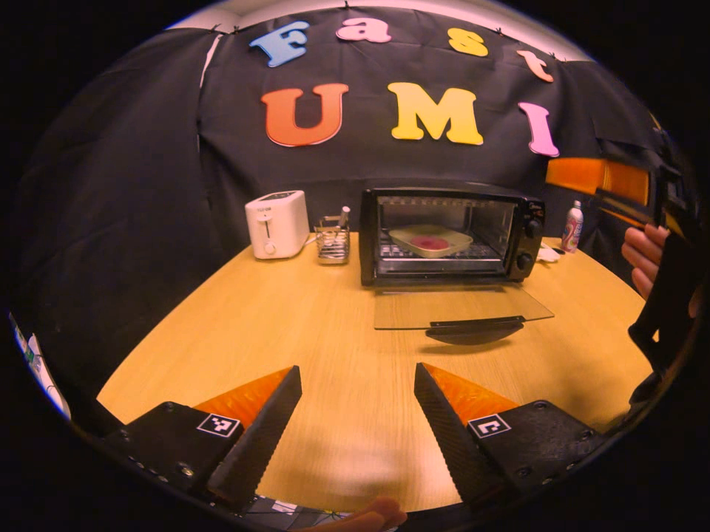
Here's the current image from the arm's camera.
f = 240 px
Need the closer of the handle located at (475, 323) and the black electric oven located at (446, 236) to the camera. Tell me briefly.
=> That's the handle.
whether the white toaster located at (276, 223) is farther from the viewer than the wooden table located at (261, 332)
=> Yes.
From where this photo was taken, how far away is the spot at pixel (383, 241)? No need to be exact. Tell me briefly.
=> 49 centimetres or so.
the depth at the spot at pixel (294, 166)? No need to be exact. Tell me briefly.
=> 71 centimetres or so.
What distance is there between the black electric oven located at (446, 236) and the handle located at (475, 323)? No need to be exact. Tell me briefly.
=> It's about 27 centimetres.
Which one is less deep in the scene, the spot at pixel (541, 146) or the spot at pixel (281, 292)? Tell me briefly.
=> I'd say the spot at pixel (281, 292).
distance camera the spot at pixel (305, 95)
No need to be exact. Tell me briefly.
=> It's roughly 60 centimetres from the lens.
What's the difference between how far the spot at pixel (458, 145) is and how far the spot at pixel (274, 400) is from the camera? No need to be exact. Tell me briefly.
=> Something like 57 centimetres.
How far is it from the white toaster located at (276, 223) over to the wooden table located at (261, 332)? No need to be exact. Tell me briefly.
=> It comes to 28 centimetres.
